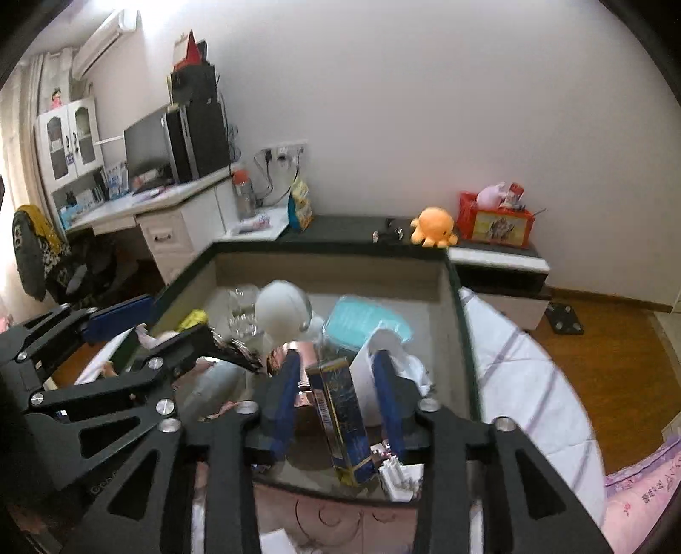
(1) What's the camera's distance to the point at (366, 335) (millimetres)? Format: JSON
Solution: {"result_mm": 194}
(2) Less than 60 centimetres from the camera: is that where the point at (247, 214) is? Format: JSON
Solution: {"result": false}
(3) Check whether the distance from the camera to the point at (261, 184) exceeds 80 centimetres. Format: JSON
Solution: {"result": true}
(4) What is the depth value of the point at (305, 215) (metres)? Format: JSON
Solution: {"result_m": 1.204}
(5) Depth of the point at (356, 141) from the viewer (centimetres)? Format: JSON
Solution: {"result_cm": 106.9}
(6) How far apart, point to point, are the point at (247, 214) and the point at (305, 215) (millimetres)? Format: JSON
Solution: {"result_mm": 320}
